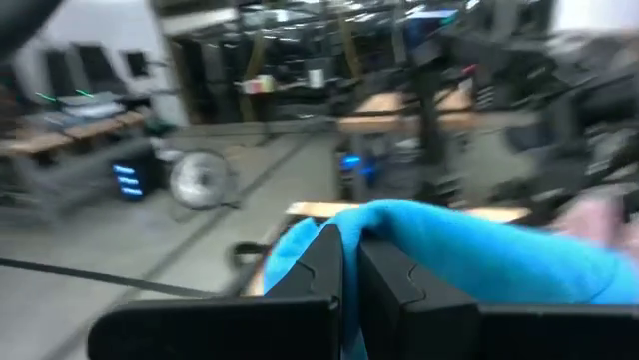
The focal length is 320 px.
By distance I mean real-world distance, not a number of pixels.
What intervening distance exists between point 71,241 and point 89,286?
2.846 ft

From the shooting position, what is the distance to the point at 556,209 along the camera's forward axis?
0.63 m

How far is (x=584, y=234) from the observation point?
1.759ft

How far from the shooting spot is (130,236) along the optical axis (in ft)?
9.38

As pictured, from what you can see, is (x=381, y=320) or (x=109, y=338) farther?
(x=381, y=320)

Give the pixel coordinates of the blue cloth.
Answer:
[399, 225]

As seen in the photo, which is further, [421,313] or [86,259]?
[86,259]

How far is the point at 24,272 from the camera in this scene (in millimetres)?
2502

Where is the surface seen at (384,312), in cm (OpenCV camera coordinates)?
(1.3, 2.7, 6.9)

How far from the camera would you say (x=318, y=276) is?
6.9 cm

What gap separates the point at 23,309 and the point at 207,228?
4.201ft

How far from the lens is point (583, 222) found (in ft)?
1.80

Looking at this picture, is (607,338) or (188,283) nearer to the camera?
(607,338)

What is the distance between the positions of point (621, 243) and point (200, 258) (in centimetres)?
243.7

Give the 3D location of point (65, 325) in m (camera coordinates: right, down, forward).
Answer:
(-1.561, 0.861, 1.944)

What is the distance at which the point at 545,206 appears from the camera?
648 mm

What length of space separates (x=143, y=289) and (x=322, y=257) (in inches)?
99.79

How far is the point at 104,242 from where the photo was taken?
2791 mm
